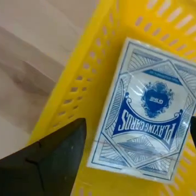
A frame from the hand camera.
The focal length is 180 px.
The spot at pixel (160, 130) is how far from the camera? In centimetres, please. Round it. 12
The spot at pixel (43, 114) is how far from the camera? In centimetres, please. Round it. 8
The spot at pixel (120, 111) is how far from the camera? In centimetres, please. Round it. 12
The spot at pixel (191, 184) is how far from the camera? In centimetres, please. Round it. 12
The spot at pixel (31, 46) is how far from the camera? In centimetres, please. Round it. 14
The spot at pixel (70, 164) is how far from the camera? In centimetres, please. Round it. 9
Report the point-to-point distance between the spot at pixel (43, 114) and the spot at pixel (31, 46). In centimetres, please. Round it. 7
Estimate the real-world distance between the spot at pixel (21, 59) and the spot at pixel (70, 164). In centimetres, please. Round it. 9
